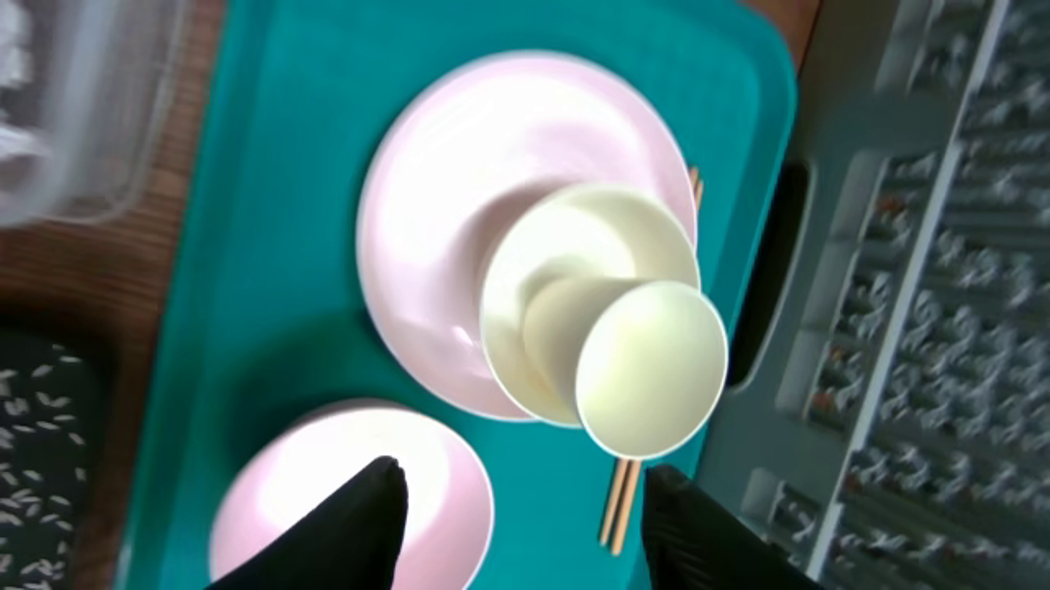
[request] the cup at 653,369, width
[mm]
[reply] 89
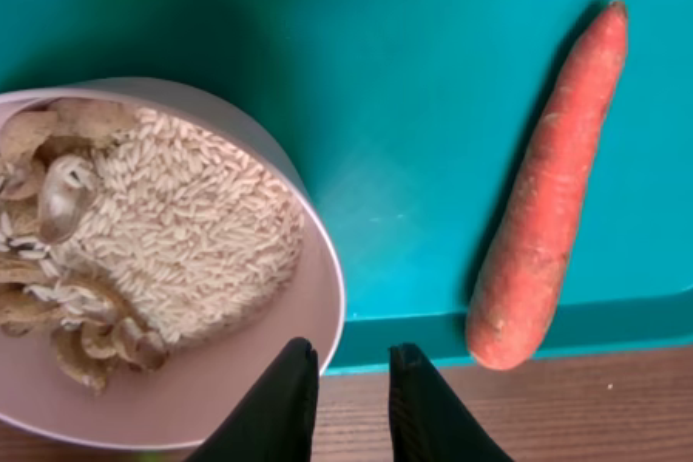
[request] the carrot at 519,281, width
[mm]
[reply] 21
